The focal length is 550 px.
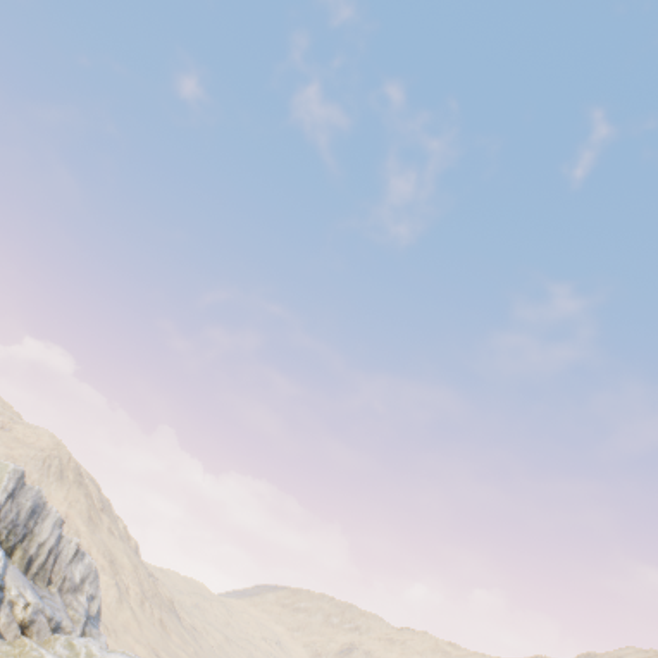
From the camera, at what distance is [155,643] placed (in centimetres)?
5813

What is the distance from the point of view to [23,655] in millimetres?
19829

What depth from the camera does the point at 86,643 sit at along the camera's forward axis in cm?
2057

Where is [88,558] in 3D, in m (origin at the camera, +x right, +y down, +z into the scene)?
(-15.39, 14.86, 33.94)

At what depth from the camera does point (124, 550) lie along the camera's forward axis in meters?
74.6

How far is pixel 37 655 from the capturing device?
1896 cm

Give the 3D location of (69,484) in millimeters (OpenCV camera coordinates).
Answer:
(-35708, 21820, 73618)

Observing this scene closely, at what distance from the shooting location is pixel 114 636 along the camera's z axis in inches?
2051

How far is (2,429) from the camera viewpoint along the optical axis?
75.6m

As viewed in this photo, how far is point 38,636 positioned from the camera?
75.2 ft

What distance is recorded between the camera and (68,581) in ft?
102

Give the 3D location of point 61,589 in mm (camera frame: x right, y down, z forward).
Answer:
(-15346, 15065, 30228)
